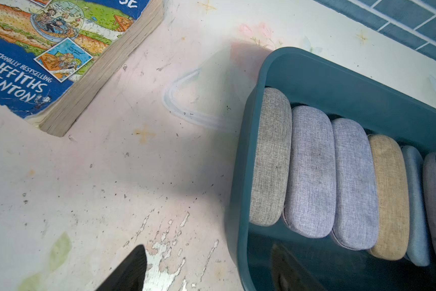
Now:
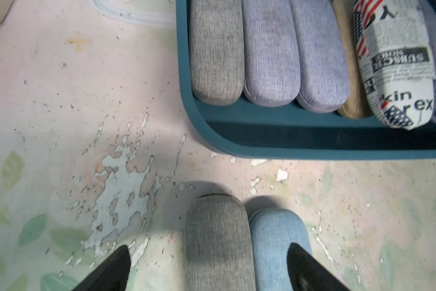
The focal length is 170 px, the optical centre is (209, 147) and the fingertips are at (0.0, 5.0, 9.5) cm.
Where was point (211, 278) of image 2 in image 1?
out of view
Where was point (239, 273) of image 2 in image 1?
out of view
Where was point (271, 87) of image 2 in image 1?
[307, 224]
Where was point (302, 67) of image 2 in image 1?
[337, 206]
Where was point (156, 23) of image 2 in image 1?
[212, 126]
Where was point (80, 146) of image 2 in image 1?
[123, 237]
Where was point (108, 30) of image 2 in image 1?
[171, 126]
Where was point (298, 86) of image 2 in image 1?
[331, 225]
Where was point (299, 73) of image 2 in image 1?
[334, 213]
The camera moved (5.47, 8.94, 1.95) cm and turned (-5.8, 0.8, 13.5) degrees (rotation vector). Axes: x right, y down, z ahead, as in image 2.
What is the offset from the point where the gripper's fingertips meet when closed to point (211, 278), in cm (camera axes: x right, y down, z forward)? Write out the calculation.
In image 1: out of view, so can't triangulate
Depth by eye: about 13.4 cm
Right of the camera: about 0.2 cm
Down from the camera: about 9.7 cm
From the fingertips = (right, down, depth) - fingertips = (0.2, 9.7, 13.4) - (0.0, 5.0, 9.5) = (0.2, 4.7, 3.9) cm
Would the fingertips close on that exact spot? no
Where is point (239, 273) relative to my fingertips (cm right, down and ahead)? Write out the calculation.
In image 1: out of view, so can't triangulate
Depth by eye: about 14.0 cm
Right of the camera: about 2.5 cm
Down from the camera: about 9.7 cm
From the fingertips = (right, down, depth) - fingertips = (2.5, 9.7, 14.0) - (0.0, 5.0, 9.5) = (2.5, 4.7, 4.5) cm
Would the fingertips close on that exact spot? no
